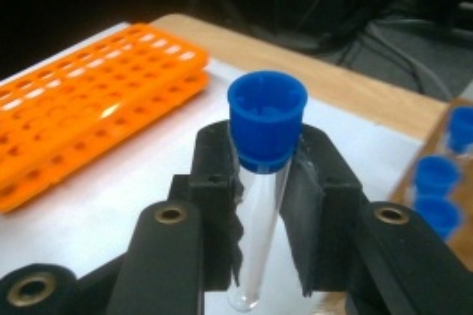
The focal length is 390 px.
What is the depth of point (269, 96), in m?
0.074
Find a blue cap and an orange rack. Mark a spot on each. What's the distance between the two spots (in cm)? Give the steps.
Blue cap: pixel (265, 93), depth ≈ 7.4 cm
Orange rack: pixel (56, 116), depth ≈ 33.4 cm
Gap in the image plane ≈ 15.0 cm
Depth gap = 33.4 − 7.4 = 26.0 cm
Total distance = √(gap in the image plane² + depth gap²) = √(15.0² + 26.0²) = 30.0 cm
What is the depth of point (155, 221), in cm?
6.5
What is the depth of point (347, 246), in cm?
7.5
